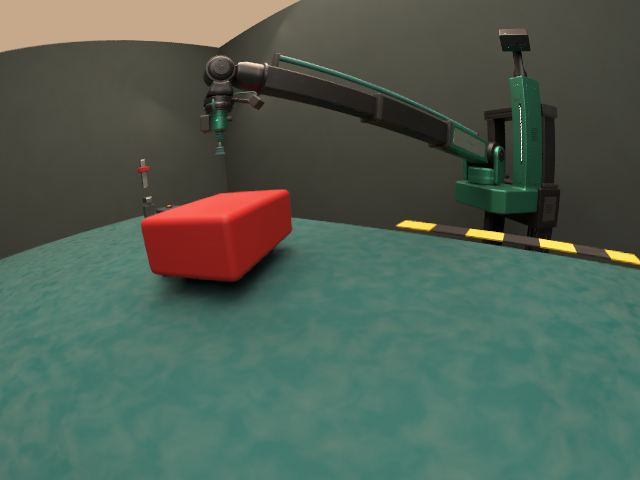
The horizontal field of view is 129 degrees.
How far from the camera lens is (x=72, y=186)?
1.83 m

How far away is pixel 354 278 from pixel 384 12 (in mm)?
1970

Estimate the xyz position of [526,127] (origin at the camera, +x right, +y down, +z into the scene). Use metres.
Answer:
(0.795, -0.433, 0.829)

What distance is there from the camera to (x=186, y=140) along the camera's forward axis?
2.69 m

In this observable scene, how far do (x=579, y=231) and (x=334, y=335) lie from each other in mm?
1689

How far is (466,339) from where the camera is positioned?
331 mm

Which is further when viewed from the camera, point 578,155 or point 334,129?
point 334,129

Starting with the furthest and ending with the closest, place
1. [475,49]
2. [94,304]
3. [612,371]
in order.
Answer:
[475,49]
[94,304]
[612,371]

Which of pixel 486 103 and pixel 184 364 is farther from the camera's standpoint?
pixel 486 103

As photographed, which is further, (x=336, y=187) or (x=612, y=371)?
(x=336, y=187)

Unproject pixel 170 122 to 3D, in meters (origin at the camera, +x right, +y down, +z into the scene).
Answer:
(-1.557, -1.224, 2.496)

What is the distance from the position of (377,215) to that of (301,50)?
1.54m

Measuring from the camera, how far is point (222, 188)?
315.2 cm

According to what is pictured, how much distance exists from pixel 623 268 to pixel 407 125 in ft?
2.43

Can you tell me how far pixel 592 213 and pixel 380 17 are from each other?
1.87 meters

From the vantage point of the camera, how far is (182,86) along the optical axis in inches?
98.24

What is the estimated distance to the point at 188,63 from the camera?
2469 mm

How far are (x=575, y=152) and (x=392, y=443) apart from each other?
5.729ft

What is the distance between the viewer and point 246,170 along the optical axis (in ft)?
9.49

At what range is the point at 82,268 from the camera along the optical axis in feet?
2.22

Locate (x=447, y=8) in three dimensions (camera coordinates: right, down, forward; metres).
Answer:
(0.810, -1.471, 1.247)

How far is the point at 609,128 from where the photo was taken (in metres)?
0.88

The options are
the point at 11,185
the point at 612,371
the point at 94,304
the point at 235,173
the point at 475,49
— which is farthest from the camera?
the point at 235,173
